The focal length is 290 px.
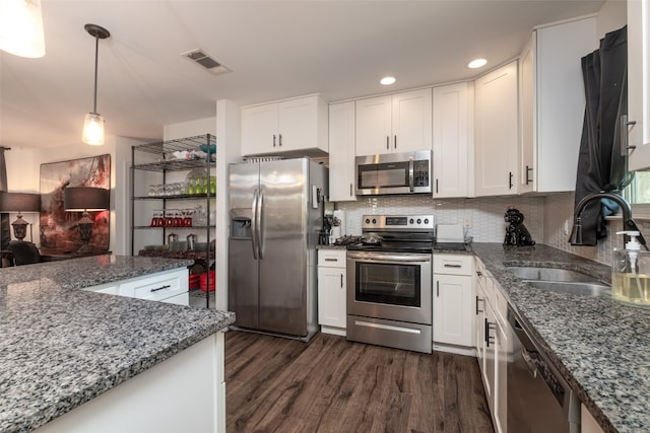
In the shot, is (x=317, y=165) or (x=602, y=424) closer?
(x=602, y=424)

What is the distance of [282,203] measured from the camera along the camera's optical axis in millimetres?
2729

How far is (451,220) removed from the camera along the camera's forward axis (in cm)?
293

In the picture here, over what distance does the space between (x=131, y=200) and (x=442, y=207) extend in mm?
3981

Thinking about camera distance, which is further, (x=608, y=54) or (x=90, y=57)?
(x=90, y=57)

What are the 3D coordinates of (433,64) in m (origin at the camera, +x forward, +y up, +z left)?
(2.34, 1.23, -0.88)

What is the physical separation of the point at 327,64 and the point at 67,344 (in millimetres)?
2320

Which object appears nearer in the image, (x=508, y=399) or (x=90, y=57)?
(x=508, y=399)

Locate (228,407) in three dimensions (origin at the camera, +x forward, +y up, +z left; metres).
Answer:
(1.78, -1.18, 0.60)

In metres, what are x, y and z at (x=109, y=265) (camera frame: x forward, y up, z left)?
(1.79, -0.30, 1.33)

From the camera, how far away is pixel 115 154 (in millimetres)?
4223

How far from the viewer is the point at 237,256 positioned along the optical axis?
2928 mm

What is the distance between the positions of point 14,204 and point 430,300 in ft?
20.3

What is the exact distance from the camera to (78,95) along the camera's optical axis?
287 cm

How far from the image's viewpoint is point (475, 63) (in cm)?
232

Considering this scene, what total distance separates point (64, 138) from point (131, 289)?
4.27m

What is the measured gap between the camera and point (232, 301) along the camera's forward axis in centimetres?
296

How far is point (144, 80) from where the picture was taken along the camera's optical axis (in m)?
2.57

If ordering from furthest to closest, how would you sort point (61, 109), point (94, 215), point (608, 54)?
point (94, 215) → point (61, 109) → point (608, 54)

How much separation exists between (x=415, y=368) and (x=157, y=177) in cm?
419

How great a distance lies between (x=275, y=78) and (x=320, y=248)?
1.60 meters

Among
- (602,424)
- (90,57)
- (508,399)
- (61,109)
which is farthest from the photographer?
(61,109)

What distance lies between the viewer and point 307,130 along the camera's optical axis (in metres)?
2.89
